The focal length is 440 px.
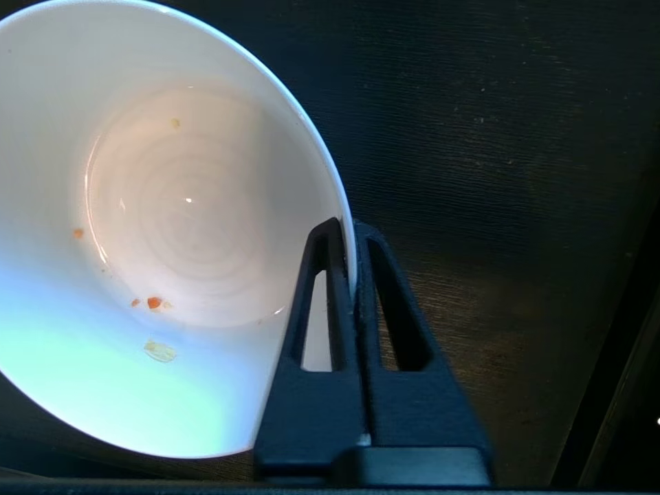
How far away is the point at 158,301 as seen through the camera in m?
0.17

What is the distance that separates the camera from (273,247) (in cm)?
16.3

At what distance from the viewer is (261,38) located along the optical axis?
0.493 ft

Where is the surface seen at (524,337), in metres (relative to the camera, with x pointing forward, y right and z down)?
(0.166, 0.071, 0.033)

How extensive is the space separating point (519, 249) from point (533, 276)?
0.036 feet

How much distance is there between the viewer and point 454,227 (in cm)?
15.9

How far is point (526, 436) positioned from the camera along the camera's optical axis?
178mm

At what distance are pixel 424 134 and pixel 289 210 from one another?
53 millimetres

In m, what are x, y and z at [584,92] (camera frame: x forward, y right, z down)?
(0.140, 0.078, -0.048)

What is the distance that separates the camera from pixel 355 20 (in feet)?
0.47

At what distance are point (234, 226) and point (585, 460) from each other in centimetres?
16.6

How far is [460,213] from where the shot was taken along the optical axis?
15.7cm

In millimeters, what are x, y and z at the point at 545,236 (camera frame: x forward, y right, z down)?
(154, 73, -4)

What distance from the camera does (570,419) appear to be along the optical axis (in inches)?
6.84

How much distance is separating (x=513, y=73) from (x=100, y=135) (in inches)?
5.51

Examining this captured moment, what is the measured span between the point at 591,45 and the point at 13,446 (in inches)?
11.58

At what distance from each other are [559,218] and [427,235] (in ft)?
0.14

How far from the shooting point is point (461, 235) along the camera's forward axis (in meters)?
0.16
